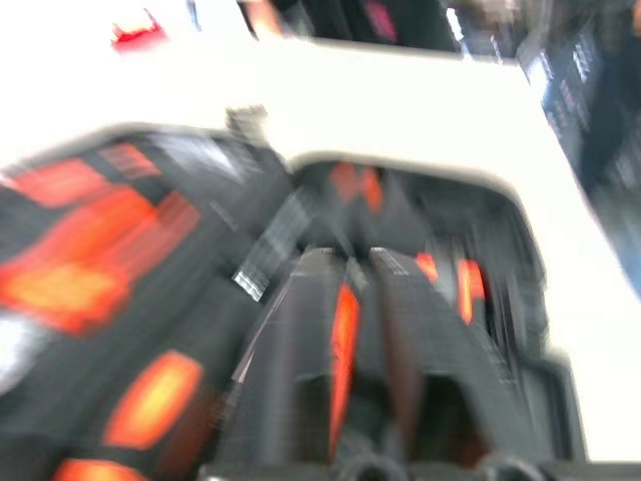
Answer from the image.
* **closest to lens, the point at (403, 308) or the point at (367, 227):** point at (403, 308)
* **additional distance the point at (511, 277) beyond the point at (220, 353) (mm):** 33
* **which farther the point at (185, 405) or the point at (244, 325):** point at (244, 325)
